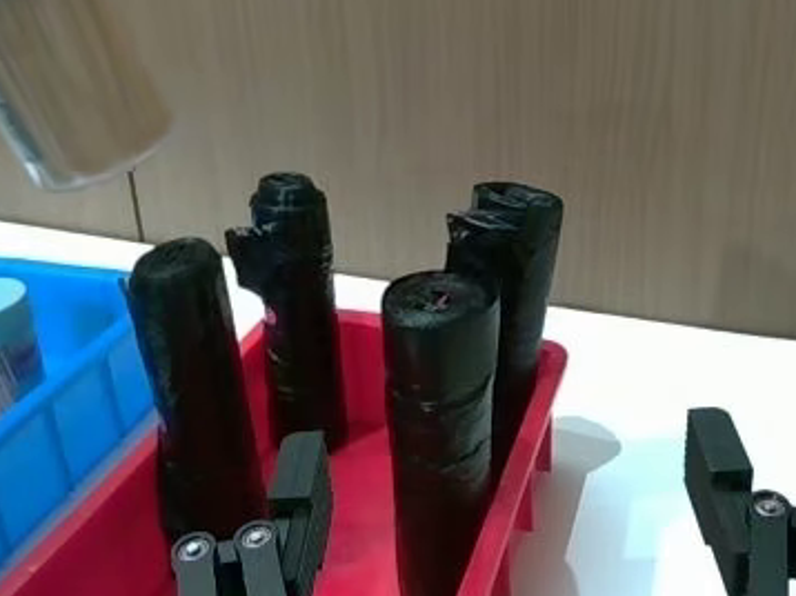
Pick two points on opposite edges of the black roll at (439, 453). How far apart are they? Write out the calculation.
Physical size ~ 3.9 cm
Edge pixels: (392, 453), (490, 453)
Size in the image = 490 - 392 = 98 px
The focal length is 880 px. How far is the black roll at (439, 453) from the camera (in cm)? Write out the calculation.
Distance = focal length * physical size / size in the image = 880 * 3.9 / 98 = 35.0 cm
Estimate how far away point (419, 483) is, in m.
0.354
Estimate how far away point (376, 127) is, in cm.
65.6
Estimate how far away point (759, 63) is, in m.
0.554
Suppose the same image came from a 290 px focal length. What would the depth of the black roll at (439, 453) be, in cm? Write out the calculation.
Distance = focal length * physical size / size in the image = 290 * 3.9 / 98 = 11.5 cm
